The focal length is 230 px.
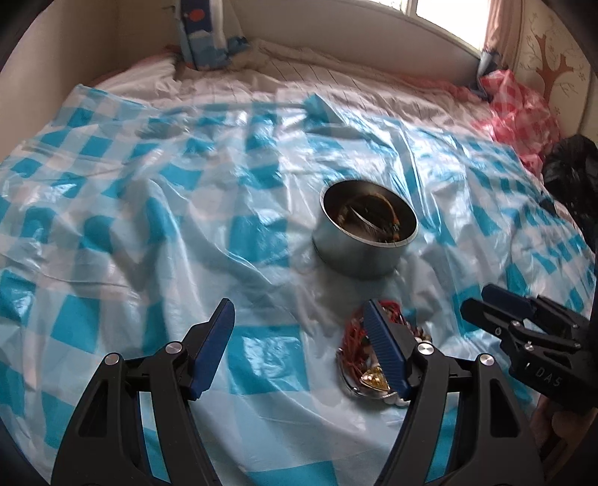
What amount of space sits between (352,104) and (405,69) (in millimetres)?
684

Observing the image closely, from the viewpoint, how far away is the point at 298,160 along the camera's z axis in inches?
12.64

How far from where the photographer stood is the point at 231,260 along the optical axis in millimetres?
191

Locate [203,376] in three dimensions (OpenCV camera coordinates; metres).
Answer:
(-0.034, 0.048, 0.069)

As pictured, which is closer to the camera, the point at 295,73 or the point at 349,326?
the point at 349,326

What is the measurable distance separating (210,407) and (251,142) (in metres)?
0.373

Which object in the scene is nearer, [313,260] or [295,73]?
[313,260]

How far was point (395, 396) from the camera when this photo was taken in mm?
130

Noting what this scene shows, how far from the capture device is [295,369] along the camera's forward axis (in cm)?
14.5

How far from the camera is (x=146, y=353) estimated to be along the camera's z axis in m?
0.137

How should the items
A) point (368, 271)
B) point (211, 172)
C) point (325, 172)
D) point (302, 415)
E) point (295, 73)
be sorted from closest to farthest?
point (302, 415) → point (368, 271) → point (211, 172) → point (325, 172) → point (295, 73)

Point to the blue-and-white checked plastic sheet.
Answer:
(150, 224)

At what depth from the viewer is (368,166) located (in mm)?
330

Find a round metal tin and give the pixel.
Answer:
(364,234)

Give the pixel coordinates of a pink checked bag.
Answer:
(520, 108)

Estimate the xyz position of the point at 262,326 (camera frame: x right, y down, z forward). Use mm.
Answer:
(-26, 63, 165)

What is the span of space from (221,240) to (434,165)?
0.389 meters

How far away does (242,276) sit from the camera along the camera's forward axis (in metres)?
0.185

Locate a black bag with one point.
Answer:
[572,168]

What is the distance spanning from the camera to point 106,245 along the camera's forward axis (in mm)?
182

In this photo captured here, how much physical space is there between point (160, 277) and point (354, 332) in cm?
15.1
